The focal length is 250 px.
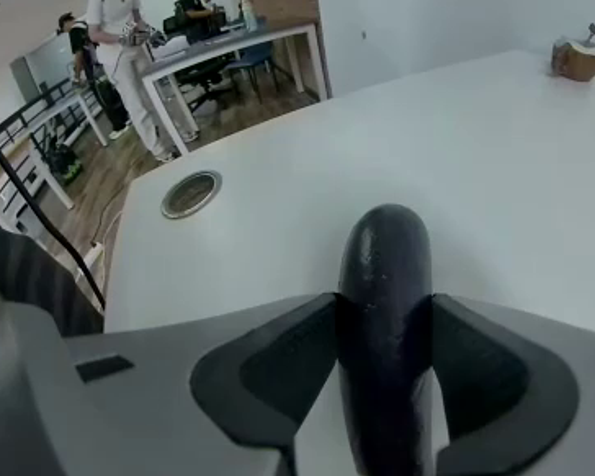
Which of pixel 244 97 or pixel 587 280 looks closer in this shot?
pixel 587 280

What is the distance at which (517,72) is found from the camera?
24.8 cm

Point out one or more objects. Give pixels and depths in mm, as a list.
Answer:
- dark purple eggplant (386, 296): 103 mm
- desk (211, 53): 1354 mm

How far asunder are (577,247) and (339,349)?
16.9cm

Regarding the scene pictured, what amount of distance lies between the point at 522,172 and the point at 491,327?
176 millimetres

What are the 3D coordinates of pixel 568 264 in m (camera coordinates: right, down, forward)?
(0.166, 0.030, 0.099)

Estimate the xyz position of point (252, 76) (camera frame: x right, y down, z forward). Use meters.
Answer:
(-0.661, -1.880, 2.662)

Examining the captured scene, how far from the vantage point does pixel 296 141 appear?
0.269 m

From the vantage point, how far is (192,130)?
7.593ft

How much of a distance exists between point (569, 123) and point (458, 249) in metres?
0.256

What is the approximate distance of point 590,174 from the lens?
11.5cm

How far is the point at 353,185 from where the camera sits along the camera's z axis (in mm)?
201

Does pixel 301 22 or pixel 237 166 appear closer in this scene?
pixel 237 166

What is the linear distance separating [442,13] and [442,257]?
0.840 metres

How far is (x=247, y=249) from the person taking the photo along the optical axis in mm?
195

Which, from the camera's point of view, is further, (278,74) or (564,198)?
(278,74)

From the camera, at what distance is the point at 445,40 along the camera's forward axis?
20.38 inches

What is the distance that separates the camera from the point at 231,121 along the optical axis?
237.1 cm
